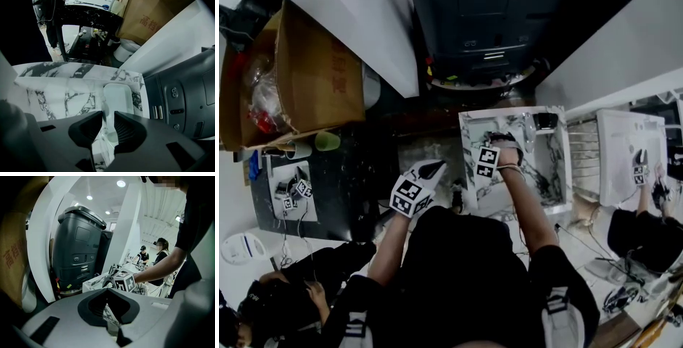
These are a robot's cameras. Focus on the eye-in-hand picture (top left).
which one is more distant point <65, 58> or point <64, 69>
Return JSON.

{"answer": "point <65, 58>"}

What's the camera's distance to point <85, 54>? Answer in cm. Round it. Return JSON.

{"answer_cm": 60}

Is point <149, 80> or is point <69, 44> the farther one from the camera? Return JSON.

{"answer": "point <69, 44>"}

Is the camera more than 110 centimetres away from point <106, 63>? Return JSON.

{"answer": false}

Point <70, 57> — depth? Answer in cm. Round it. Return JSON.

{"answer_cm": 56}

